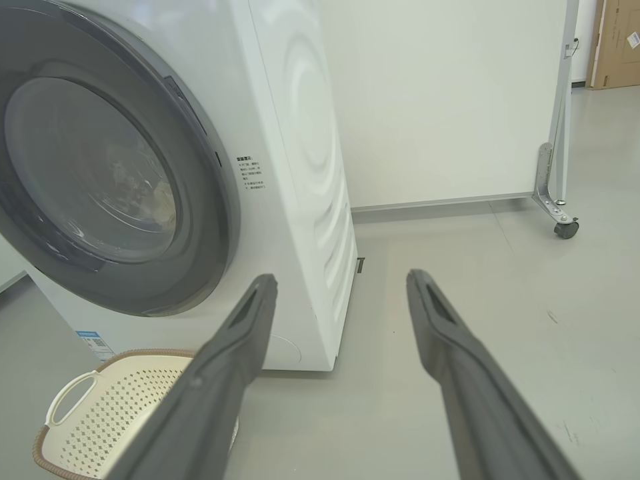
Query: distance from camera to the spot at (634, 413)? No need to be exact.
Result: 48 cm.
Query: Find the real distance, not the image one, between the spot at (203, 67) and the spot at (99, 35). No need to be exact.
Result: 12 cm.
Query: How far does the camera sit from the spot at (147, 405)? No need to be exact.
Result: 69 cm.
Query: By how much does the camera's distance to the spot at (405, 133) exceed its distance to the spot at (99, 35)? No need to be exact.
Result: 61 cm.
